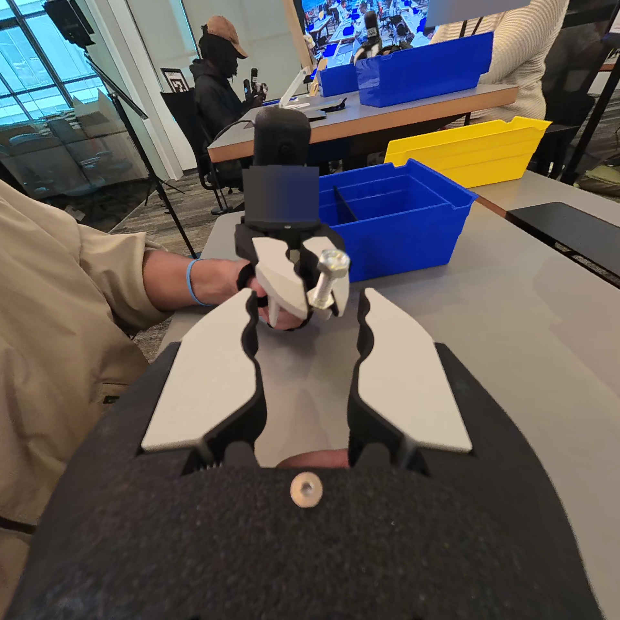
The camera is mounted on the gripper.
If you measured from the camera, would the point at (406, 50) or the point at (64, 320) be closer?

The point at (64, 320).

Need to know the nearer one: the point at (74, 171) or the point at (224, 433).

The point at (224, 433).

how far between the point at (224, 433) and the point at (107, 26)
Use millimetres.

5309 mm.

Under 2000 mm from the camera, the point at (106, 41)?

No.

What's the depth to the point at (38, 452)? Use millimetres.

254 mm.

What distance separates the point at (107, 26) from the camera? Use millimetres.

3190 mm.

